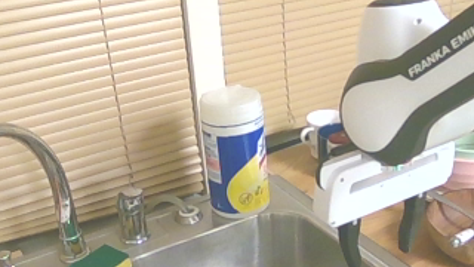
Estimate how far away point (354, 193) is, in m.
0.690
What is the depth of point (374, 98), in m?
0.526
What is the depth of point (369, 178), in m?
0.696
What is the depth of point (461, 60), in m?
0.456
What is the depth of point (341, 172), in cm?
66.7
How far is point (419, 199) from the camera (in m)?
0.762
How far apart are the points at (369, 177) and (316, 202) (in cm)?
7.0
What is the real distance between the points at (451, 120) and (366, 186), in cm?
18.1
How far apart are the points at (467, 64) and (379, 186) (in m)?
0.278
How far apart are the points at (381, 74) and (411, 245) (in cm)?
35.2
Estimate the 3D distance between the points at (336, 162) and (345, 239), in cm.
12.5
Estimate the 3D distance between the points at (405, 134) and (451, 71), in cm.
7.3
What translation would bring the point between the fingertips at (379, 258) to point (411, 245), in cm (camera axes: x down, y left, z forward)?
-1.7, -4.3, 0.3
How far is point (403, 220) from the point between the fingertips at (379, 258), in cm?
6.1
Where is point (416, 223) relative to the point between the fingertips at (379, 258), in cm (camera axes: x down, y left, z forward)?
-4.9, -4.7, -0.9
